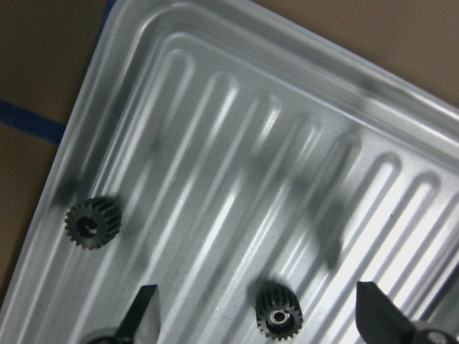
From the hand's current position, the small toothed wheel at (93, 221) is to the left.
